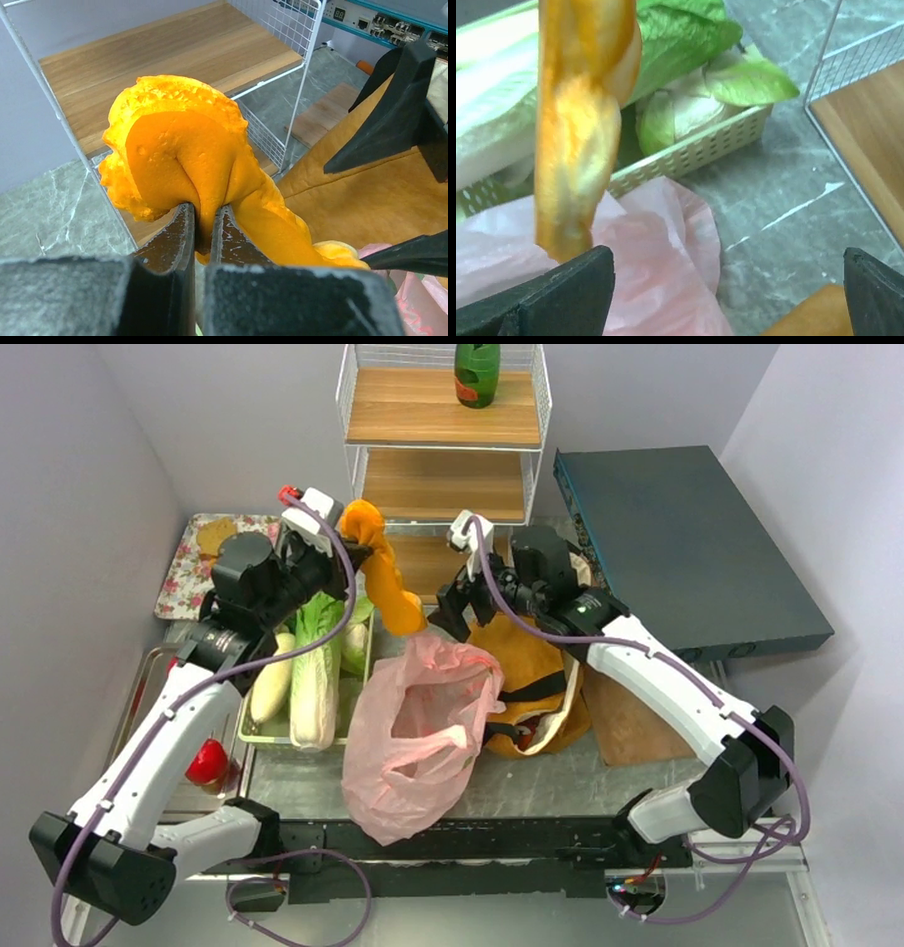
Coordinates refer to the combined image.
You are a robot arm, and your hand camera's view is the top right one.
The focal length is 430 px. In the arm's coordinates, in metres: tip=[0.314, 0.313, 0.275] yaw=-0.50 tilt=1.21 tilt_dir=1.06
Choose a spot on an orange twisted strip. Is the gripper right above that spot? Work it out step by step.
Orange twisted strip: pixel (580, 97)
Going straight down, the gripper lands at: (735, 317)
Gap right in the image ≈ -0.040 m
Gap up in the image ≈ 0.036 m
Image right, in the arm's axes = (cos(yaw), sin(yaw)) = (cos(-0.50), sin(-0.50)) = (0.878, -0.479)
Image up, in the arm's axes = (-sin(yaw), cos(yaw)) = (0.479, 0.878)
Move = gap right × image right + gap up × image up = -0.040 × (0.878, -0.479) + 0.036 × (0.479, 0.878) = (-0.018, 0.051) m
New position = tip + move = (0.314, 0.313) + (-0.018, 0.051) = (0.296, 0.364) m
Length of the move = √((-0.018)² + 0.051²) = 0.054 m
Lined up (within 0.02 m)? 0.054 ≥ 0.02, so no
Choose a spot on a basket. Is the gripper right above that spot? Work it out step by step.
Basket: pixel (702, 146)
Going straight down, the gripper lands at: (735, 317)
Gap right in the image ≈ -0.031 m
Gap up in the image ≈ 0.150 m
Image right, in the arm's axes = (cos(yaw), sin(yaw)) = (cos(-0.50), sin(-0.50)) = (0.878, -0.479)
Image up, in the arm's axes = (-sin(yaw), cos(yaw)) = (0.479, 0.878)
Move = gap right × image right + gap up × image up = -0.031 × (0.878, -0.479) + 0.150 × (0.479, 0.878) = (0.045, 0.147) m
New position = tip + move = (0.314, 0.313) + (0.045, 0.147) = (0.359, 0.460) m
Length of the move = √(0.045² + 0.147²) = 0.154 m
Lined up (within 0.02 m)? 0.154 ≥ 0.02, so no
